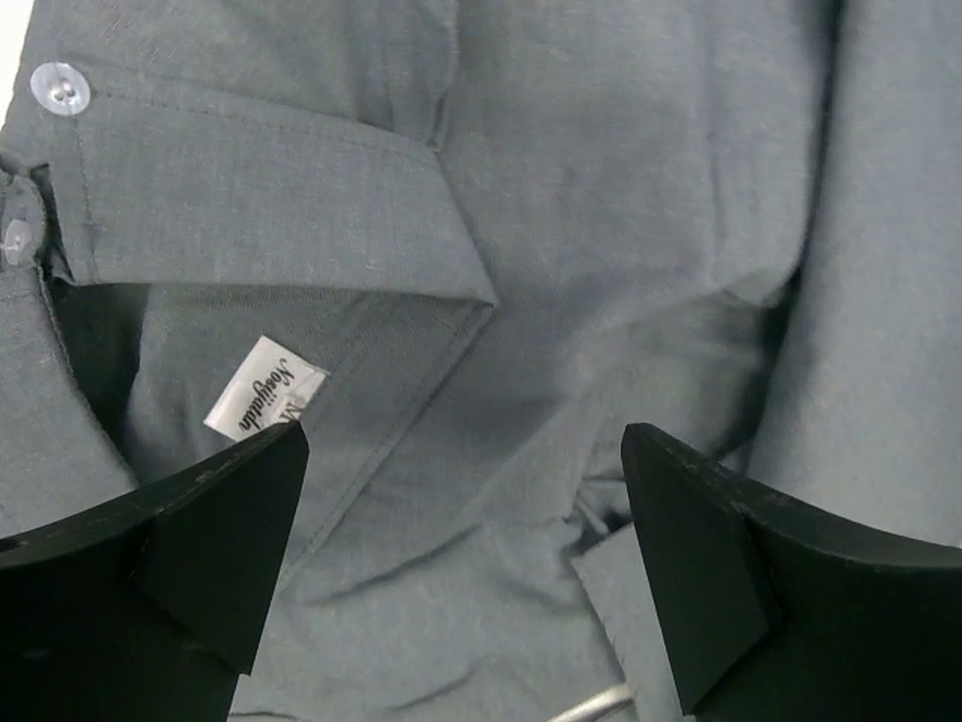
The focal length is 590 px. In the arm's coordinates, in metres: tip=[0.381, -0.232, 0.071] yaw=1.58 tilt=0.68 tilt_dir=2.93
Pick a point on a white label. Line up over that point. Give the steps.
White label: pixel (266, 388)
Going straight down, the gripper lands at: (443, 387)
Error right in the picture ≈ -0.056 m
Error up in the picture ≈ 0.003 m
Picture right, in the arm's axes = (cos(yaw), sin(yaw)) = (cos(1.58), sin(1.58)) = (-0.009, 1.000)
Picture up, in the arm's axes = (-sin(yaw), cos(yaw)) = (-1.000, -0.009)
Move = error right × picture right + error up × picture up = -0.056 × (-0.009, 1.000) + 0.003 × (-1.000, -0.009) = (-0.002, -0.056) m
Goal = tip + move = (0.381, -0.232) + (-0.002, -0.056) = (0.379, -0.288) m
Length of the move = √((-0.002)² + (-0.056)²) = 0.056 m
Lined up before moving (within 0.02 m)? 0.056 ≥ 0.02, so no
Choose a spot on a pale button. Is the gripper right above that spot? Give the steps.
Pale button: pixel (60, 89)
Going straight down, the gripper lands at: (443, 387)
Error right in the picture ≈ -0.097 m
Error up in the picture ≈ 0.087 m
Picture right, in the arm's axes = (cos(yaw), sin(yaw)) = (cos(1.58), sin(1.58)) = (-0.009, 1.000)
Picture up, in the arm's axes = (-sin(yaw), cos(yaw)) = (-1.000, -0.009)
Move = error right × picture right + error up × picture up = -0.097 × (-0.009, 1.000) + 0.087 × (-1.000, -0.009) = (-0.086, -0.098) m
Goal = tip + move = (0.381, -0.232) + (-0.086, -0.098) = (0.295, -0.330) m
Length of the move = √((-0.086)² + (-0.098)²) = 0.130 m
Lined up (within 0.02 m)? 0.130 ≥ 0.02, so no
